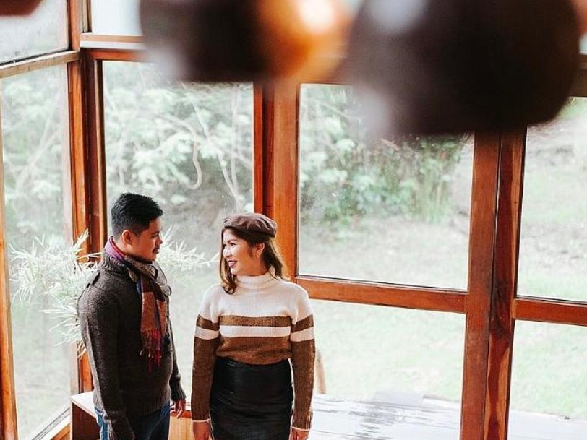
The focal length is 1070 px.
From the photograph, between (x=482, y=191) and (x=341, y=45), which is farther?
(x=482, y=191)

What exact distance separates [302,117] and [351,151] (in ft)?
0.81

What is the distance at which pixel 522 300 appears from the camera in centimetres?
435

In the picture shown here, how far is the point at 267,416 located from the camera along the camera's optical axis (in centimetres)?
371

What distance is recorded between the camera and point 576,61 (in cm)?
56

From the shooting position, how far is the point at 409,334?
14.8 feet

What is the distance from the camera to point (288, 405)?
3.75 metres

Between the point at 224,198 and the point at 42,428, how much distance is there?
1292 millimetres

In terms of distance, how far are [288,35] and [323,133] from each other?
3816 mm

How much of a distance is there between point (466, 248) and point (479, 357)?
17.7 inches

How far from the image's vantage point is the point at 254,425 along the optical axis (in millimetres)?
3720

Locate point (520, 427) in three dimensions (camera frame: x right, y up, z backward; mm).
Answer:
(945, -865, -4485)

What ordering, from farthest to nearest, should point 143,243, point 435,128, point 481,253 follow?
1. point 481,253
2. point 143,243
3. point 435,128

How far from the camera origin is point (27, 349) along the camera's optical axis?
14.4 feet

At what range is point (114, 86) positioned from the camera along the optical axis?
4.65 meters

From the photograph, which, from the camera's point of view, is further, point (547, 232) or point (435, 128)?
point (547, 232)

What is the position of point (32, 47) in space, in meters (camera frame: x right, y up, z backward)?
(-1.05, 0.69, -4.27)

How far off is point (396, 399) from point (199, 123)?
1450 mm

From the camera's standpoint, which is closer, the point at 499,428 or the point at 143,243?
the point at 143,243

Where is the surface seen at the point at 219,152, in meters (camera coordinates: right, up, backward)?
(-0.32, 0.29, -4.58)

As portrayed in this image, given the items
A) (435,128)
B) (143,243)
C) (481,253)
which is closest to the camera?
(435,128)

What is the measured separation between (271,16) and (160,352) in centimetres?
328

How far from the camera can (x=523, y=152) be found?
4254mm
